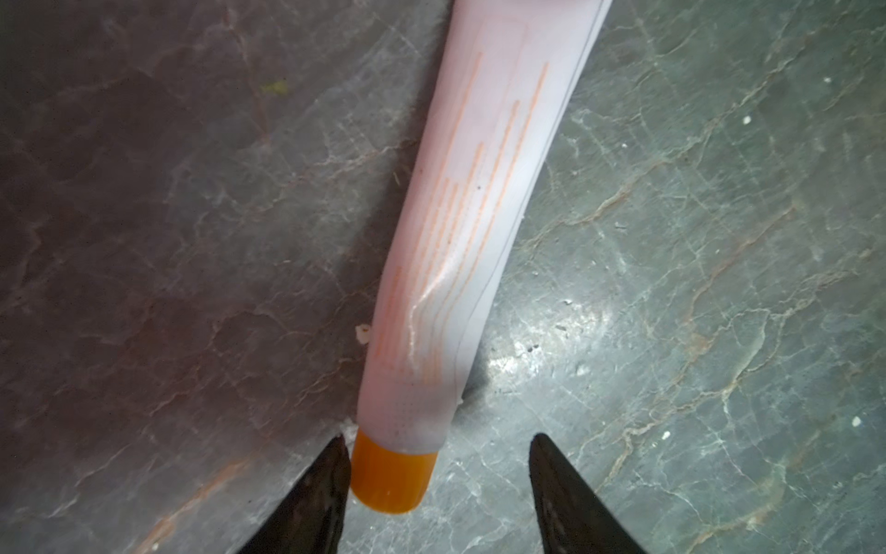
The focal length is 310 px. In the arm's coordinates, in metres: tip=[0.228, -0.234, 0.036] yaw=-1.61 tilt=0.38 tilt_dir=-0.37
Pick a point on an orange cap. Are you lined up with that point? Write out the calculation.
Orange cap: pixel (389, 476)
Spot straight below the gripper: (438, 438)
Gap right in the picture ≈ -0.016 m
Gap up in the picture ≈ -0.008 m
Picture right, in the arm's axes = (cos(yaw), sin(yaw)) = (cos(-1.61), sin(-1.61)) = (-0.039, -0.999)
Picture up, in the arm's axes = (-sin(yaw), cos(yaw)) = (0.999, -0.039)
Move = gap right × picture right + gap up × picture up = -0.016 × (-0.039, -0.999) + (-0.008) × (0.999, -0.039) = (-0.007, 0.016) m
Goal = tip + move = (0.228, -0.234) + (-0.007, 0.016) = (0.221, -0.218) m
Length of the move = √((-0.007)² + 0.016²) = 0.017 m
Lined up (within 0.02 m)? 0.017 < 0.02, so yes
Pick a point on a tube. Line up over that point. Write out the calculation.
Tube: pixel (518, 45)
Spot straight below the gripper: (438, 438)
Gap right in the picture ≈ 0.025 m
Gap up in the picture ≈ 0.113 m
Picture right, in the arm's axes = (cos(yaw), sin(yaw)) = (cos(-1.61), sin(-1.61)) = (-0.039, -0.999)
Picture up, in the arm's axes = (-sin(yaw), cos(yaw)) = (0.999, -0.039)
Move = gap right × picture right + gap up × picture up = 0.025 × (-0.039, -0.999) + 0.113 × (0.999, -0.039) = (0.112, -0.029) m
Goal = tip + move = (0.228, -0.234) + (0.112, -0.029) = (0.340, -0.263) m
Length of the move = √(0.112² + (-0.029)²) = 0.116 m
Lined up before moving (within 0.02 m)? 0.116 ≥ 0.02, so no
